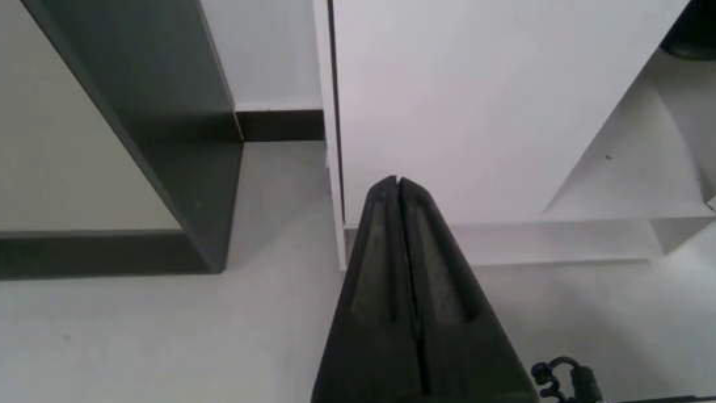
**Question:** Which has the lower depth value, the surface at (543, 8) or the surface at (175, 393)?
**Answer:** the surface at (543, 8)

**Question:** Find the distance between the surface at (25, 303) and the camera. Give it in meters.
**Answer:** 0.582 metres

**Question:** Camera-to-surface at (185, 280) range, in meters?
**Answer:** 0.602 metres

**Question:** Estimate the camera's range to the surface at (666, 67). Give it in meters.
**Answer:** 0.579 metres

